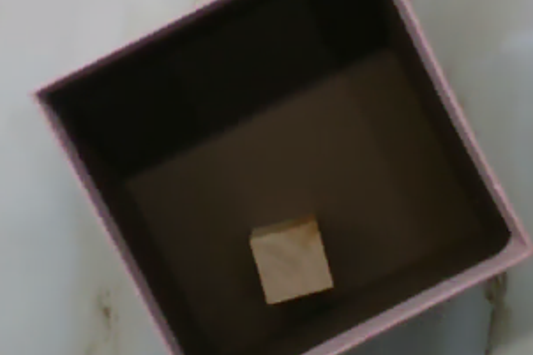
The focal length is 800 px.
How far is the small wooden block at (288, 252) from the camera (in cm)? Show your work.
Physical span: about 3.3 cm
Opposite edges: (280, 222), (300, 296)
Span in pixels = sqrt((300 - 280)^2 + (296 - 222)^2) = 77 px
Depth = focal length * physical span / span in pixels = 800 * 3.3 / 77 = 34.3 cm
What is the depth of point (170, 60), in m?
0.368
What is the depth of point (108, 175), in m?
0.351
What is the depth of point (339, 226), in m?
0.374
